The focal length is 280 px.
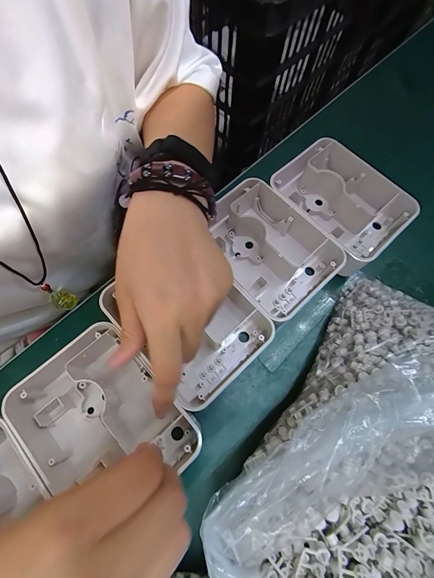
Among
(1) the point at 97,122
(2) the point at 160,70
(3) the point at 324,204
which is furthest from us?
(3) the point at 324,204

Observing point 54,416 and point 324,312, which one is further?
point 324,312

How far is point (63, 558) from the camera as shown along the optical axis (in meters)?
0.103

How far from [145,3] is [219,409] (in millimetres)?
306

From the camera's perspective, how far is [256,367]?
259 millimetres

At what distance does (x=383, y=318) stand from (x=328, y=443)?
11.9cm

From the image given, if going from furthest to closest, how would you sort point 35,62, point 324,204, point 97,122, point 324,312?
point 324,204 > point 324,312 > point 97,122 > point 35,62

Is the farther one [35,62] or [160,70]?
[160,70]

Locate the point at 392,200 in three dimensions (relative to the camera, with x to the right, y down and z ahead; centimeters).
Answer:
(18.2, -9.2, 28.9)

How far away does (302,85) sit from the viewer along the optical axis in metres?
0.481

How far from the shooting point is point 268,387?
25.3cm

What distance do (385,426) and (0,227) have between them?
0.242 m

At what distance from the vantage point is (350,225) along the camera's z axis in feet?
0.989

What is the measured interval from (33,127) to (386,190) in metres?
0.307

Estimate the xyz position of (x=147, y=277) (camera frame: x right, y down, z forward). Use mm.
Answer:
(-41, -7, 164)

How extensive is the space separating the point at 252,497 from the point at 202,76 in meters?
0.337

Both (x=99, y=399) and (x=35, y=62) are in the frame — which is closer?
(x=35, y=62)

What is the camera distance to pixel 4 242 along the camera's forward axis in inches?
6.80

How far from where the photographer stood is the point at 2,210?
0.162 meters

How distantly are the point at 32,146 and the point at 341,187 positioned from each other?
0.852ft

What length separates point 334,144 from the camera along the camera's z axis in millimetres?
293

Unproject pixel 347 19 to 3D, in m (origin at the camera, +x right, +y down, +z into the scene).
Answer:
(0.200, -0.412, 0.425)

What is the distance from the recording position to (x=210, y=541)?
0.154 meters
